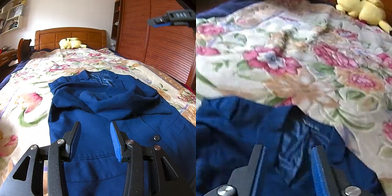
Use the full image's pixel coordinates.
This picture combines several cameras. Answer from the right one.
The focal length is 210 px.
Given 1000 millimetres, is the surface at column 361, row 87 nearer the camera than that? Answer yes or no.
Yes.
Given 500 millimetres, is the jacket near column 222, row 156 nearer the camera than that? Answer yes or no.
Yes.
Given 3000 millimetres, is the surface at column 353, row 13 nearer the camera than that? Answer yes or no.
Yes.
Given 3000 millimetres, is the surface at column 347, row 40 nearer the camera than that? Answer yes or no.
Yes.
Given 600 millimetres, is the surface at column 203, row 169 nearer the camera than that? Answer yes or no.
Yes.
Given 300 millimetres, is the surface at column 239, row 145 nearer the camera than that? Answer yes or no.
No.
